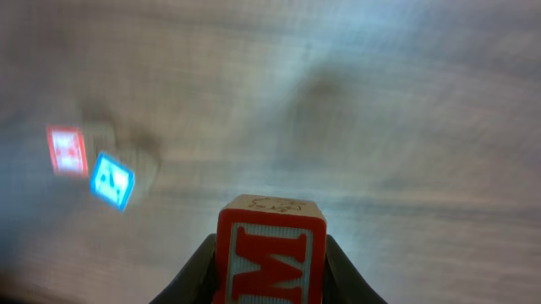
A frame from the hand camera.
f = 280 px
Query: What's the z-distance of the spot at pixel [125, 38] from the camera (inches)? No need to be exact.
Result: 8 in
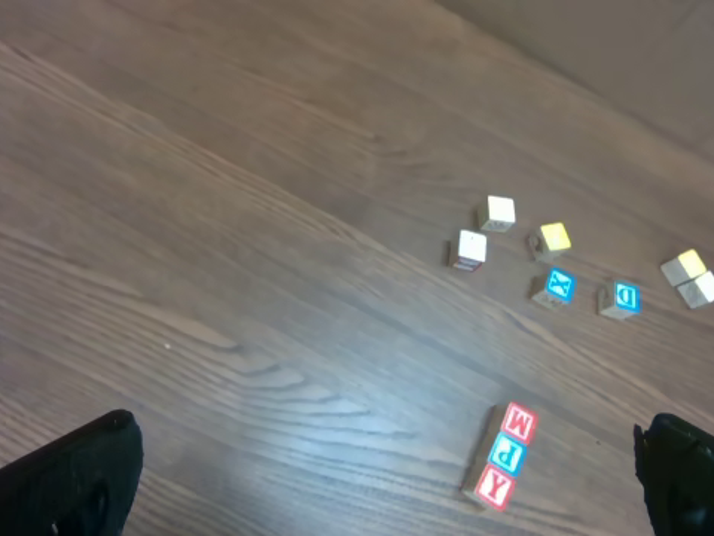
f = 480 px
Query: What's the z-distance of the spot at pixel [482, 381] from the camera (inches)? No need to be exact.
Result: 19 in
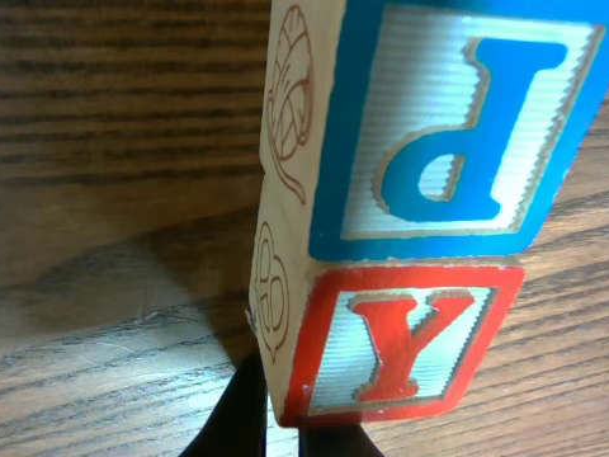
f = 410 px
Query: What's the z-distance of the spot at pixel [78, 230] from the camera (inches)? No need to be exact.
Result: 3 in
